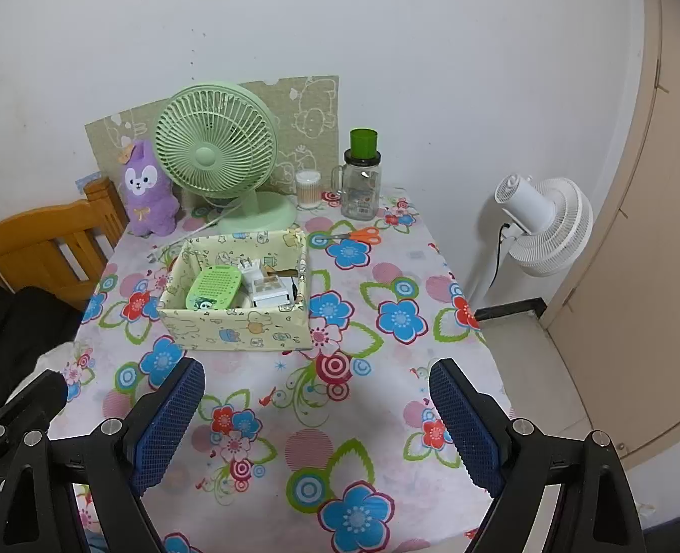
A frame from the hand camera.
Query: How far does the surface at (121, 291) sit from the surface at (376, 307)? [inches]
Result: 19.2
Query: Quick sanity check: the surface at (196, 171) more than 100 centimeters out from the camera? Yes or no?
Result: No.
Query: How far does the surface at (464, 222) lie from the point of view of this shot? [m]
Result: 0.893
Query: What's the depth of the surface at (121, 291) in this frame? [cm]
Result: 50.0
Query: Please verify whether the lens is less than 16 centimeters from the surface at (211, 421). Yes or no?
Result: No.
